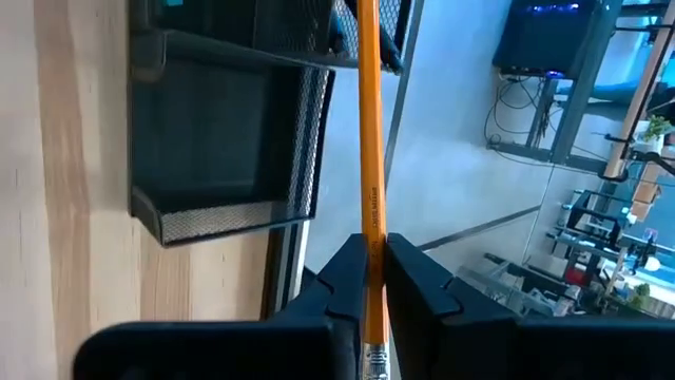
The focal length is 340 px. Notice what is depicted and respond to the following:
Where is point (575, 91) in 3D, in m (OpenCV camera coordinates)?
(1.508, -0.650, 2.229)

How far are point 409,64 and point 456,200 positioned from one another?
122.1 centimetres

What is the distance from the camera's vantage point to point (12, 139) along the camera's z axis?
15.8cm

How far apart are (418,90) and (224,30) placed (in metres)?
1.777

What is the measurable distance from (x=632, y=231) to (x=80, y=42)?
4.560 metres

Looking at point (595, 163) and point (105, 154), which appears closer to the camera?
point (105, 154)

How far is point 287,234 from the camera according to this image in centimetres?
29.0

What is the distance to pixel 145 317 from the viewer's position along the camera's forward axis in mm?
228

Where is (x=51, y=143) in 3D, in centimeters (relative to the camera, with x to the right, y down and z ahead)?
(-14.4, -2.4, 16.8)

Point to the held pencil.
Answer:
(369, 158)

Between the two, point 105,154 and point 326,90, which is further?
point 326,90

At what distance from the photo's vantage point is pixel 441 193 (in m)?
2.412

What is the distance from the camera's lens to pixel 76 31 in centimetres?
16.2

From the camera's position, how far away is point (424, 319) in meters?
0.066

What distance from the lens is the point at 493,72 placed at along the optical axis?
7.997ft

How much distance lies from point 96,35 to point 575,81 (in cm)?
268.4

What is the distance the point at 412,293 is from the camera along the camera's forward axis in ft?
0.237

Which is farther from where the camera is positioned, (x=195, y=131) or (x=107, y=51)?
(x=195, y=131)
